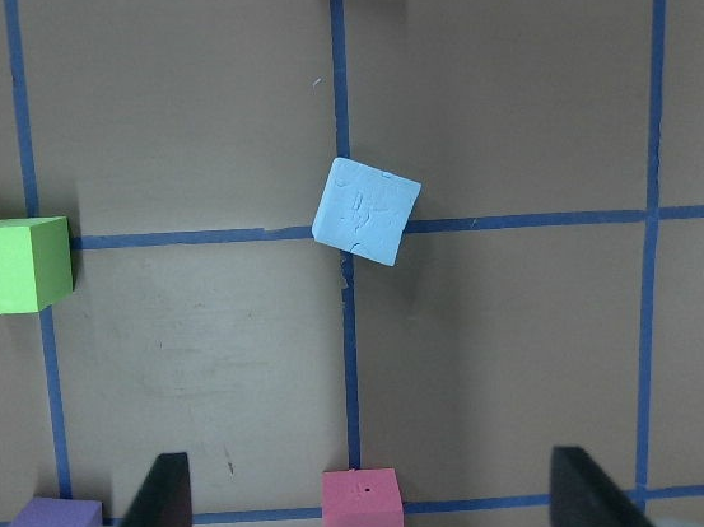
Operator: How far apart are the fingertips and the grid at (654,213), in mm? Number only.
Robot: 400
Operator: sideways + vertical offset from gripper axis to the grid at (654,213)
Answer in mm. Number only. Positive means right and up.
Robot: [247, 52]
